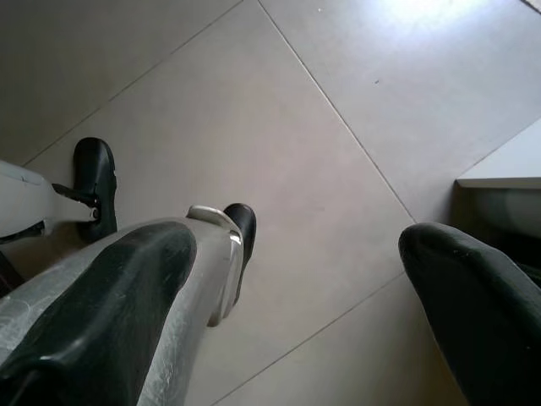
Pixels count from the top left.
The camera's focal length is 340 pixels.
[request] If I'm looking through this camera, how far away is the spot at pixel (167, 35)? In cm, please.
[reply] approximately 62.5 cm
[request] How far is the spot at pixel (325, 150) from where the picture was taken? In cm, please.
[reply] approximately 63.3 cm
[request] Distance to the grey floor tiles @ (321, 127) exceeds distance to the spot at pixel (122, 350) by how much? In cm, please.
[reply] approximately 57.1 cm
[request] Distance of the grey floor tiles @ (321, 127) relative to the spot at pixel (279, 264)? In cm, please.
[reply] approximately 26.9 cm
